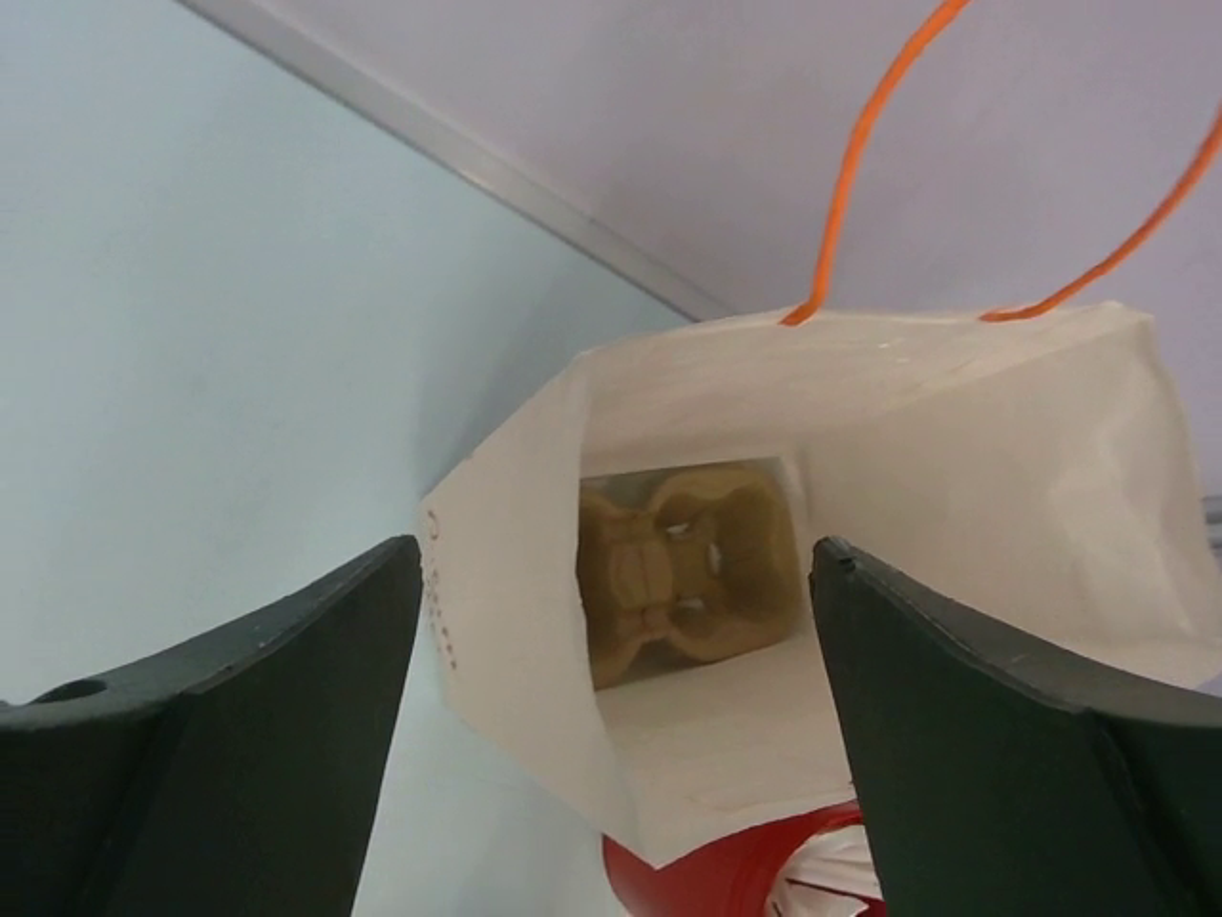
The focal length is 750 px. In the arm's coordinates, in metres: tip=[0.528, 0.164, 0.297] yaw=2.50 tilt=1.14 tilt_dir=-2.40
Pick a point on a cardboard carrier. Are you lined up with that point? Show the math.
Cardboard carrier: pixel (688, 574)
Going straight down, the gripper lands at: (542, 567)
Error right in the picture ≈ 0.141 m
Error up in the picture ≈ 0.014 m
Picture right, in the arm's axes = (cos(yaw), sin(yaw)) = (cos(2.50), sin(2.50)) = (-0.801, 0.598)
Picture up, in the arm's axes = (-sin(yaw), cos(yaw)) = (-0.598, -0.801)
Move = error right × picture right + error up × picture up = 0.141 × (-0.801, 0.598) + 0.014 × (-0.598, -0.801) = (-0.121, 0.073) m
Goal = tip + move = (0.528, 0.164) + (-0.121, 0.073) = (0.407, 0.237) m
Length of the move = √((-0.121)² + 0.073²) = 0.141 m
Lined up (within 0.02 m)? 0.141 ≥ 0.02, so no
